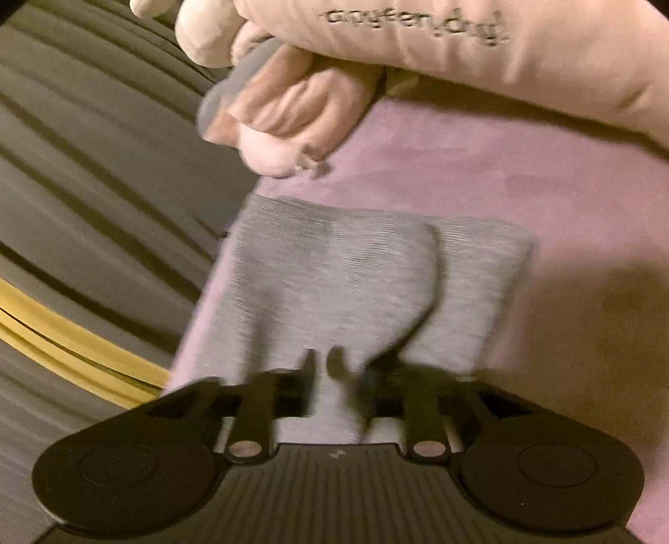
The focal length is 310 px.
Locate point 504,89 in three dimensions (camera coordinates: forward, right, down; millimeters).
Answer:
(130, 92, -109)

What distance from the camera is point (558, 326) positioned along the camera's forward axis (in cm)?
10.7

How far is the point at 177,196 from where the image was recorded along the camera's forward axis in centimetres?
98.8

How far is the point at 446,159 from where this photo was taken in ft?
0.629

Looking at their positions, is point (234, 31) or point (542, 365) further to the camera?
point (234, 31)

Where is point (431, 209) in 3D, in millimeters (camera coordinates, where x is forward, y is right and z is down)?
(183, 57, -47)

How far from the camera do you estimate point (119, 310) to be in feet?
2.884

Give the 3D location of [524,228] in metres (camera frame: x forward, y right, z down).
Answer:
(0.133, 0.091, -0.028)

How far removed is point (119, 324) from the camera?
0.881m

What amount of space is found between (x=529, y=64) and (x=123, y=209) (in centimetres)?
115.9

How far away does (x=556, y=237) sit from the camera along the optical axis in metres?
0.120

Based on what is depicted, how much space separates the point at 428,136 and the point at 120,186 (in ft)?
3.537

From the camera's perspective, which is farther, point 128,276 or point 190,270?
point 190,270

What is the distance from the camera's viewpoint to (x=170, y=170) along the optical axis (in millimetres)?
955

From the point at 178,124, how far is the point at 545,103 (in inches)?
46.46

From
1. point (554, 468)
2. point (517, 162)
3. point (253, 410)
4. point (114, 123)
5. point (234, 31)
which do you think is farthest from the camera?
point (114, 123)

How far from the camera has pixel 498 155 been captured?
162mm

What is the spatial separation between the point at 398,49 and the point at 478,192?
0.330ft

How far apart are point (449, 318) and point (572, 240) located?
0.072 m

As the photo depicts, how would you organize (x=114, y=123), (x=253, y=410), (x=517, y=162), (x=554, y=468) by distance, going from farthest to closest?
(x=114, y=123), (x=517, y=162), (x=253, y=410), (x=554, y=468)

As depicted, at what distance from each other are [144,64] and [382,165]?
1.189m

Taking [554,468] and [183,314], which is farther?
[183,314]

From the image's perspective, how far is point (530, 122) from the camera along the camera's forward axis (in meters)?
0.151
